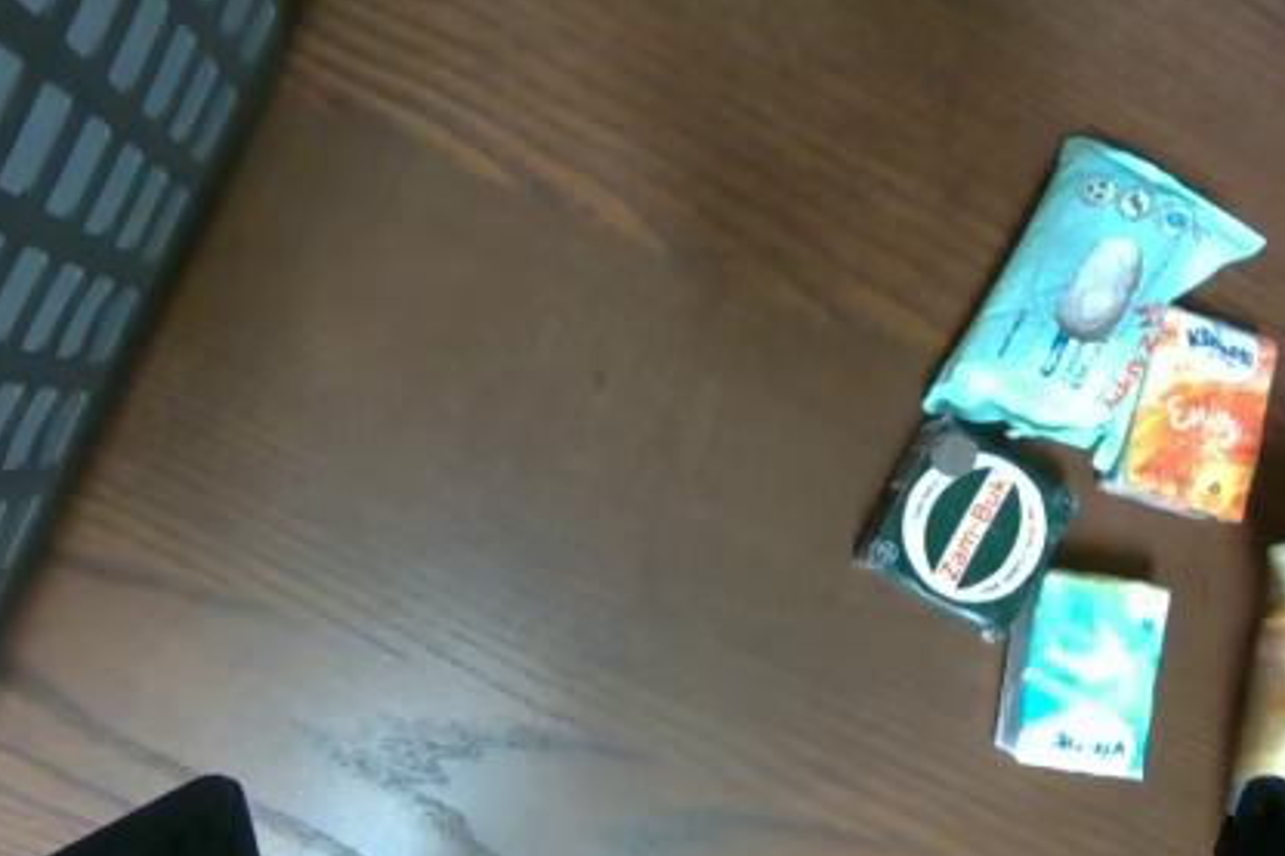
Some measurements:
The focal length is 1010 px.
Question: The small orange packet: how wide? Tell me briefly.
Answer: To grasp the small orange packet, the gripper must open about 0.049 m.

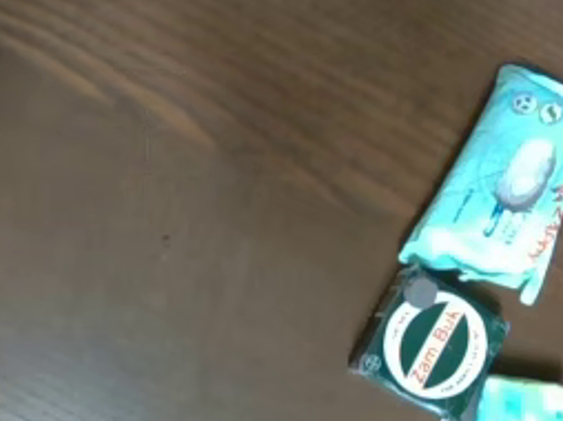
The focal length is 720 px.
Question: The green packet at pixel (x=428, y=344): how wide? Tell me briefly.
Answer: To grasp the green packet at pixel (x=428, y=344), the gripper must open about 0.067 m.

